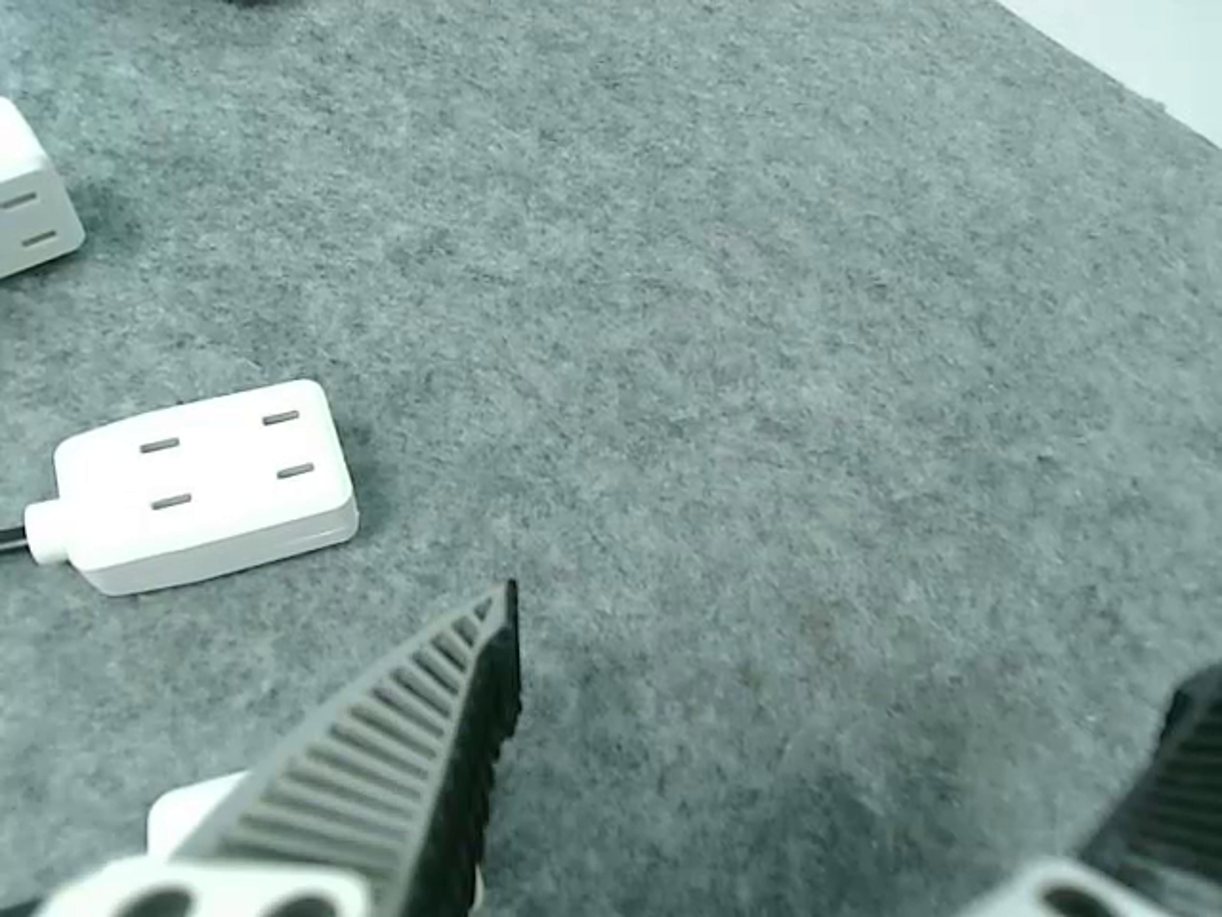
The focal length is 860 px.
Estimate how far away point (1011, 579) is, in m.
0.226
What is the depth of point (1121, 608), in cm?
23.1
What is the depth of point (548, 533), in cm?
19.6
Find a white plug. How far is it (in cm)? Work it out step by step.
Position in the image: (210, 488)
Edge pixels: (162, 411), (206, 577)
Size in pixels = sqrt((206 - 162)^2 + (577 - 411)^2) = 172 px
Actual size: about 3.3 cm
Depth = focal length * actual size / size in pixels = 860 * 3.3 / 172 = 16.5 cm
